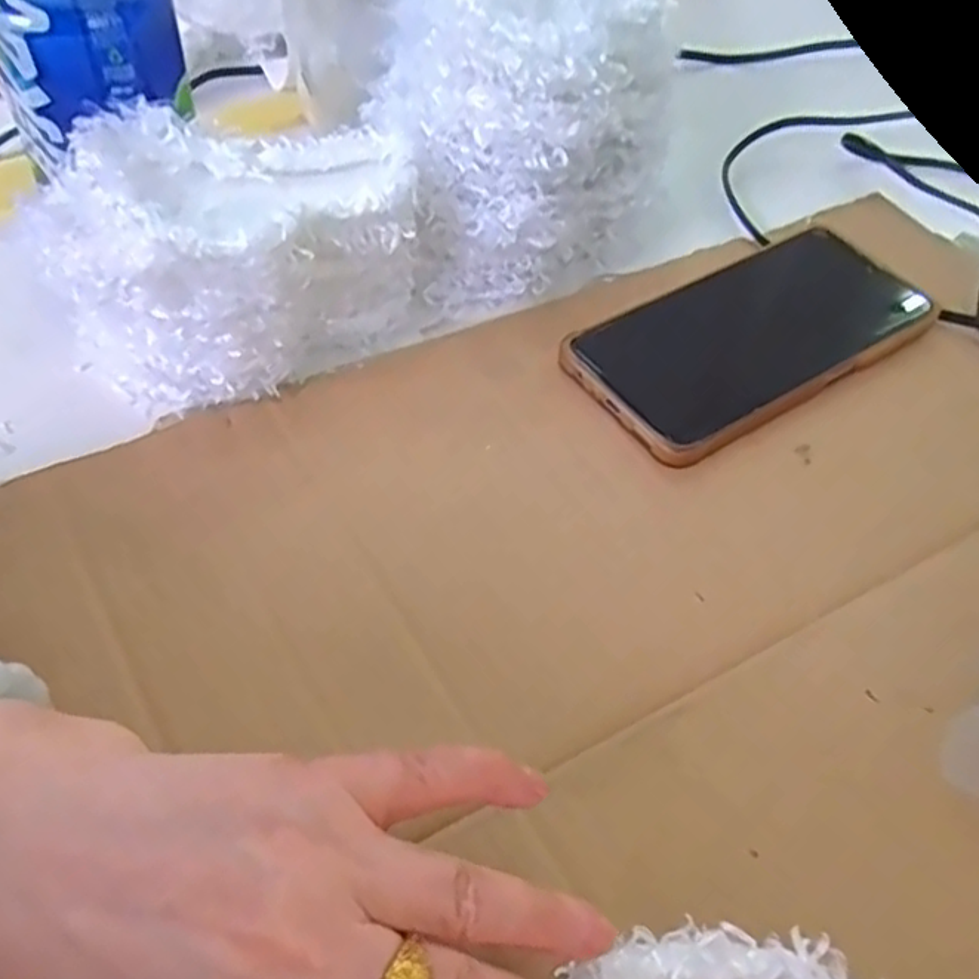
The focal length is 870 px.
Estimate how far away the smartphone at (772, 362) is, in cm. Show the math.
Edges: (607, 411), (891, 271)
Physical size across the line of sight ≈ 13.9 cm
Size in the image = √((891 - 607)² + (411 - 271)²) = 317 px
Distance = focal length · physical size / size in the image = 870 · 13.9 / 317 = 38.1 cm
